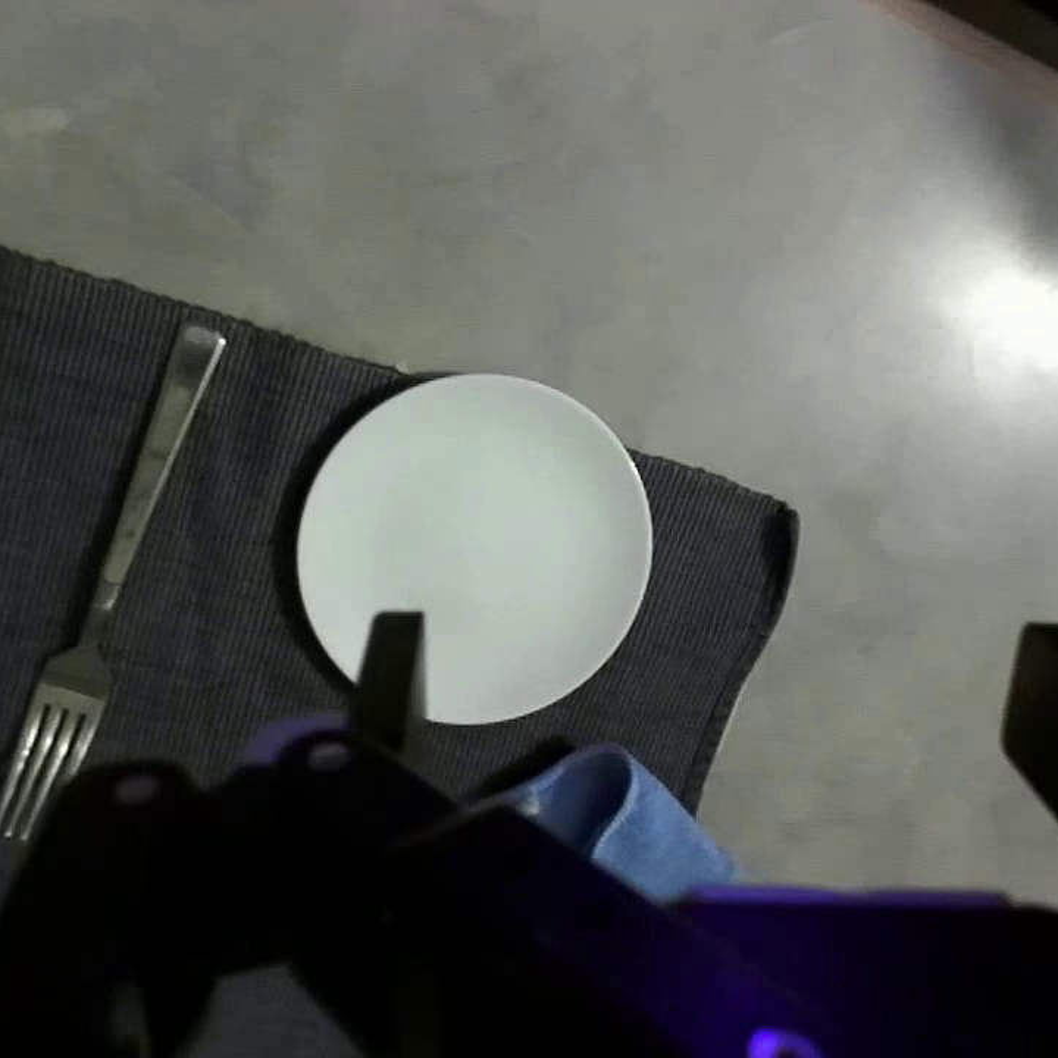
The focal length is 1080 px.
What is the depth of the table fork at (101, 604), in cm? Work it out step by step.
True span ≈ 21.1 cm
Edges: (19, 838), (200, 327)
Span in pixels = √((200 - 19)² + (838 - 327)²) = 542 px
Distance from the camera = focal length × true span / span in pixels = 1080 × 21.1 / 542 = 42.0 cm
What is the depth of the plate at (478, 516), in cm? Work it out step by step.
True span ≈ 13.9 cm
Edges: (323, 465), (629, 626)
Span in pixels = √((629 - 323)² + (626 - 465)²) = 346 px
Distance from the camera = focal length × true span / span in pixels = 1080 × 13.9 / 346 = 43.4 cm
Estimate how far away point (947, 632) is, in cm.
49.0
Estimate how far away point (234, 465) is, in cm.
40.7
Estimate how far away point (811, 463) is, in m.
0.458
